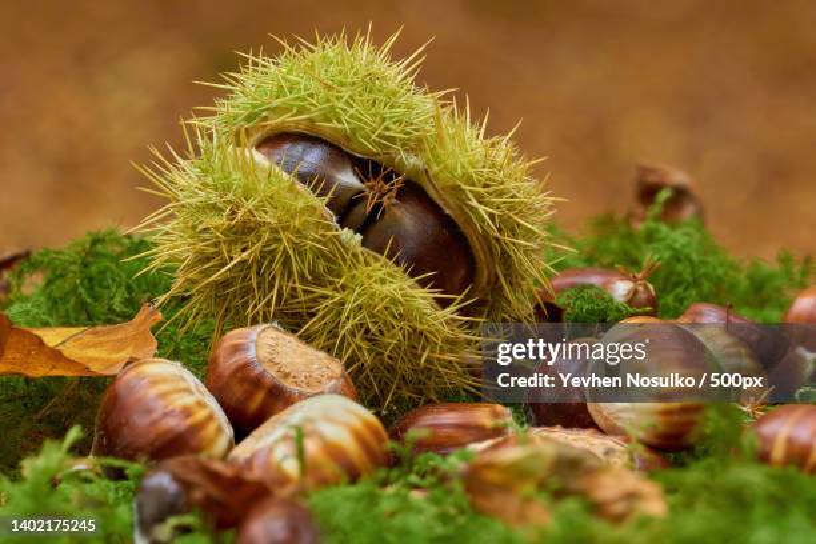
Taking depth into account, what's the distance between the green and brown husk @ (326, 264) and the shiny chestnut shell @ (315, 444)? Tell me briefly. Close to 6.6 centimeters.
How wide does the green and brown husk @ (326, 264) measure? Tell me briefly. I'd put it at 8.4 centimeters.
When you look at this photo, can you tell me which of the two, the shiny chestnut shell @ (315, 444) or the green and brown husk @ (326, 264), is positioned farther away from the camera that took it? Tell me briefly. The green and brown husk is further away.
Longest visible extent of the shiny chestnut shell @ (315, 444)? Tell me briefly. I'd say 2.8 centimeters.
